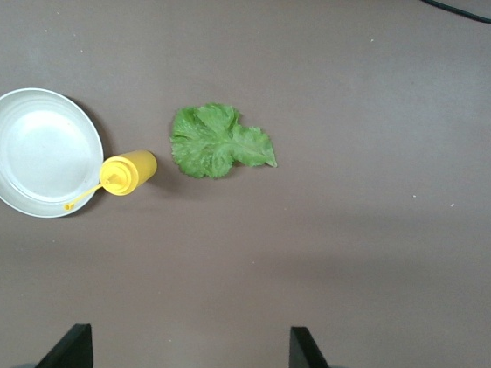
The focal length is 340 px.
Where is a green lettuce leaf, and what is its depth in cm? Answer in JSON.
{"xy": [209, 139], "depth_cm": 51.9}
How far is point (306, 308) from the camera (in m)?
0.594
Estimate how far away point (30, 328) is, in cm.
61.7
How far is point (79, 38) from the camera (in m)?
0.500
